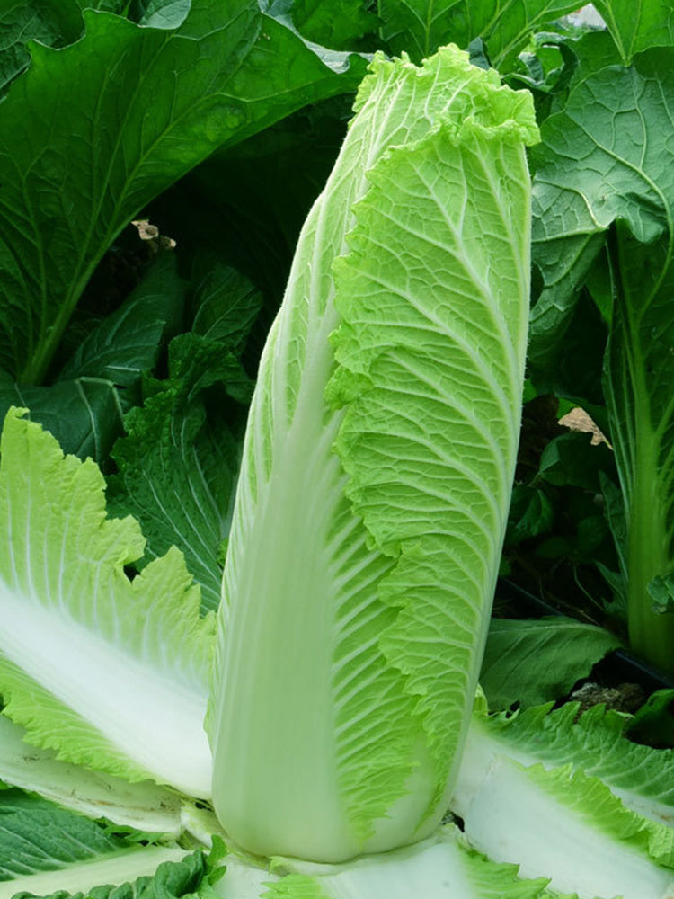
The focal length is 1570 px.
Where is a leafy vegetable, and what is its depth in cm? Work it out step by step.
Pixel: (394, 476)
Edge pixels: (312, 854), (450, 48)
Size in pixels = √((450 − 312)² + (854 − 48)²) = 818 px
True size ≈ 34.0 cm
Distance from the camera = focal length × true size ÷ size in pixels = 1570 × 34.0 ÷ 818 = 65.3 cm
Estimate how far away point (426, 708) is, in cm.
66.3
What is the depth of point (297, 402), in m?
0.651
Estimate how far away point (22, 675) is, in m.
0.743
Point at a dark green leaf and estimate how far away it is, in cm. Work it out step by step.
Pixel: (539, 659)
Edge pixels: (480, 677), (616, 637)
Size in pixels = √((616 − 480)² + (677 − 637)²) = 142 px
True size ≈ 7.9 cm
Distance from the camera = focal length × true size ÷ size in pixels = 1570 × 7.9 ÷ 142 = 87.3 cm
